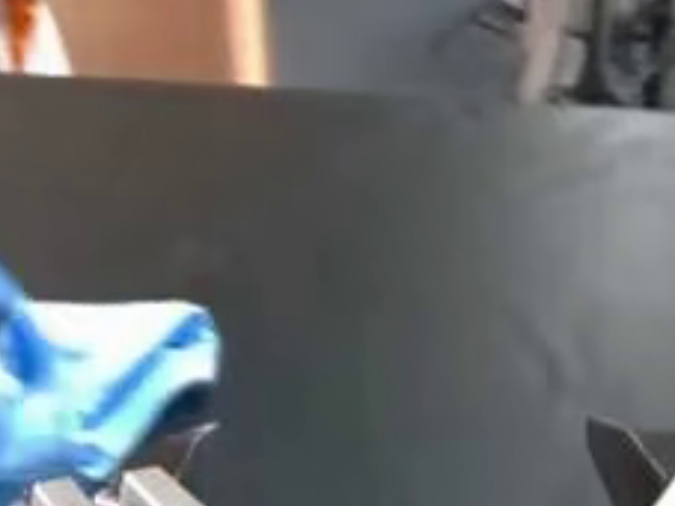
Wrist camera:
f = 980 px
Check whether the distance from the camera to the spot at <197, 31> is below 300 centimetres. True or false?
true

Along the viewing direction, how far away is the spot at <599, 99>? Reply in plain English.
The depth is 238.2 centimetres.

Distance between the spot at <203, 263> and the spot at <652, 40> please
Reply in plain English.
Straight line: 203.5 centimetres.

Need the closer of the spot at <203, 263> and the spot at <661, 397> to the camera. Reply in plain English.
The spot at <661, 397> is nearer the lens.

